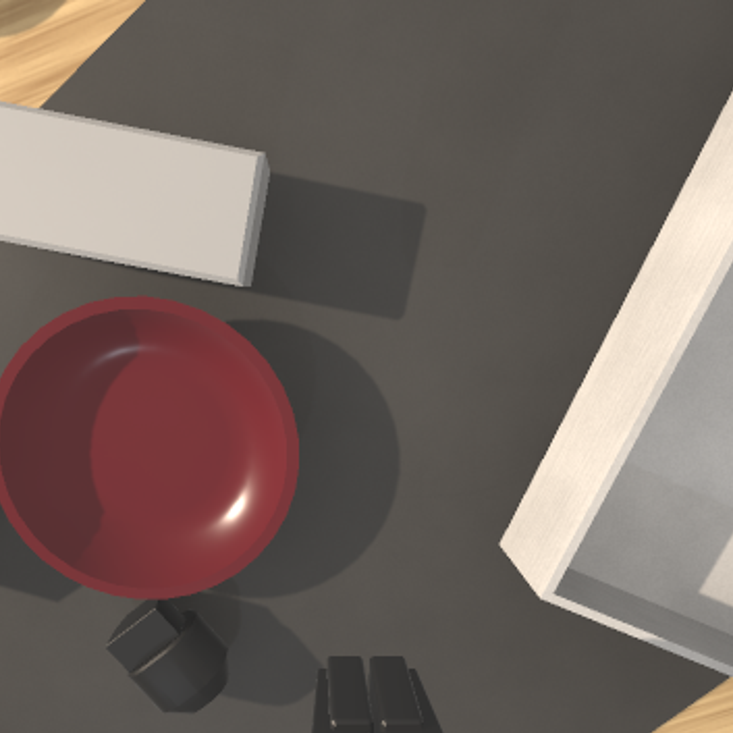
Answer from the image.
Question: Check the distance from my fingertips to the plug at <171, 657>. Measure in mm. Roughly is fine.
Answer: 69 mm.

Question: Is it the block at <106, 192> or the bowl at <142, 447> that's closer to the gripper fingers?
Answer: The bowl.

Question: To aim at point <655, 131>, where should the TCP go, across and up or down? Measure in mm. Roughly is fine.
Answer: 75 mm to the right / 108 mm up.

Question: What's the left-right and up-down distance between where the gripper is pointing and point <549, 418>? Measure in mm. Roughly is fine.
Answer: 55 mm to the right / 37 mm up.

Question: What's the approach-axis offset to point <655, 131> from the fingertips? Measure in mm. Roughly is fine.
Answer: 62 mm.

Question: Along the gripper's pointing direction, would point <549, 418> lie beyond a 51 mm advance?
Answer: Yes.

